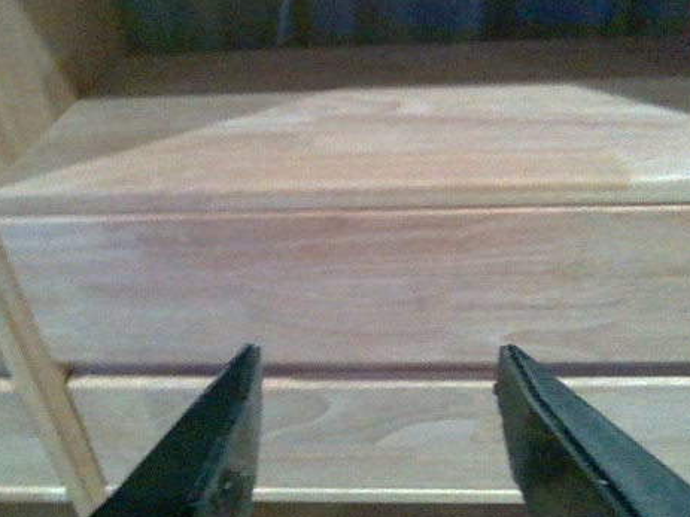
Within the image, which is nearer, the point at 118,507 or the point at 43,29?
the point at 118,507

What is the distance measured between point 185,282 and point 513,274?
0.221 metres

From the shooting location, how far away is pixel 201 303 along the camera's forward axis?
41.6 centimetres

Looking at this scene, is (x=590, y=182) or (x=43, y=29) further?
(x=43, y=29)

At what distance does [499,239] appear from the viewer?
379 mm

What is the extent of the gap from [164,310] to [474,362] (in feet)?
0.759

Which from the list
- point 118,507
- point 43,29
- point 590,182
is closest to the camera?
point 118,507

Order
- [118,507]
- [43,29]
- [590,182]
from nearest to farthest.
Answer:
[118,507] < [590,182] < [43,29]

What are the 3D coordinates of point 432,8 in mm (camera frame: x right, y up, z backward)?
(98, 280, -653)

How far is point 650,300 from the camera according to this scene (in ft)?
1.343

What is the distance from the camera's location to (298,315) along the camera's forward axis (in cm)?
42.0

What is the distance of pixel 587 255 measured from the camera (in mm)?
387

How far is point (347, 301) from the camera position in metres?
0.412

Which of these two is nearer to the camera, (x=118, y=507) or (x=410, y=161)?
(x=118, y=507)

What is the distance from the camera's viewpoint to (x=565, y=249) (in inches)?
15.12

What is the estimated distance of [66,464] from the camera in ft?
1.718

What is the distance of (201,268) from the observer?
39.8 cm

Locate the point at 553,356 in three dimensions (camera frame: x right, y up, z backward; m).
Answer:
(0.153, -0.072, -0.443)

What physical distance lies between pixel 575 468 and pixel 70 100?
0.522 m

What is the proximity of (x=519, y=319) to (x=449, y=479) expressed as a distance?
19.2 cm

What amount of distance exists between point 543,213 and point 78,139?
0.338 metres

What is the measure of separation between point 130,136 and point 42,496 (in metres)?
0.365

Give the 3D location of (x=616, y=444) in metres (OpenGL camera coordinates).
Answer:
(0.034, -0.023, -0.075)
